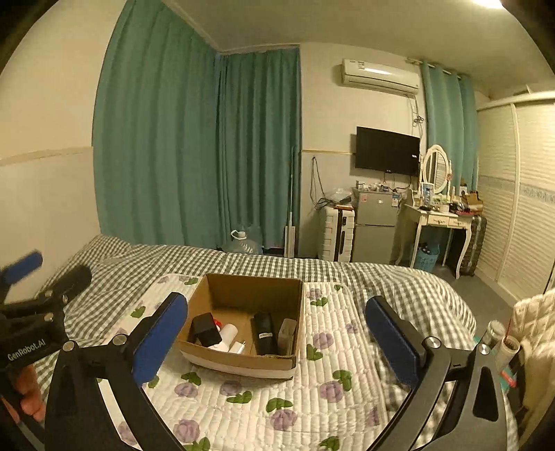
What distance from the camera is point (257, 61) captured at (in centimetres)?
186.3

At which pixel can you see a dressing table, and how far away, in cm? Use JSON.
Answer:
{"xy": [441, 222], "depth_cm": 158.9}

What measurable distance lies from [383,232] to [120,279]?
6.404 ft

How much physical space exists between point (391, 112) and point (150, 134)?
227.0cm

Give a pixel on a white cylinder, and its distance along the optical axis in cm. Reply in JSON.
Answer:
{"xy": [227, 333], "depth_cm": 40.2}

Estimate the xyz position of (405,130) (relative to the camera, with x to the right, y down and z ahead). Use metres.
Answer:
(1.373, -1.108, 1.809)

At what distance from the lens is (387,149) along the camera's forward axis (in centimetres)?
186.0

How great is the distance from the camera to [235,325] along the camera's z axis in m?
0.457

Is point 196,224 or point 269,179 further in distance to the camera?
point 269,179

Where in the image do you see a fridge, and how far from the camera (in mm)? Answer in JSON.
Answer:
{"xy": [375, 228], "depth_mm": 1805}

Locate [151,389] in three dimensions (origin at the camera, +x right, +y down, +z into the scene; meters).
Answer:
(-0.234, 0.289, 0.265)

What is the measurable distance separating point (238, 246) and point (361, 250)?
1.109 m

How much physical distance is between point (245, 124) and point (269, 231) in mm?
1240

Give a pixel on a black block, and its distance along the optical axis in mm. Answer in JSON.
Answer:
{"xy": [205, 329], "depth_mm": 347}

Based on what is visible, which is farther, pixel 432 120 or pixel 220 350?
pixel 432 120

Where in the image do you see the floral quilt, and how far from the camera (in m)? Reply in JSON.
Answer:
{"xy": [332, 392], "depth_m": 0.284}

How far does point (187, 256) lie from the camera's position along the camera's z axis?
0.683 metres

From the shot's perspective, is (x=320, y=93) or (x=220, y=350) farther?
(x=320, y=93)

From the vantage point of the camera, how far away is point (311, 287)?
0.573 metres

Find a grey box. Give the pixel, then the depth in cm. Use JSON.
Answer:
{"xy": [287, 333], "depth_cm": 38.5}

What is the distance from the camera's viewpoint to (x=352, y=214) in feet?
5.816

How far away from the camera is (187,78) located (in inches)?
55.08

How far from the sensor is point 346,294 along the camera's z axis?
1.709 ft
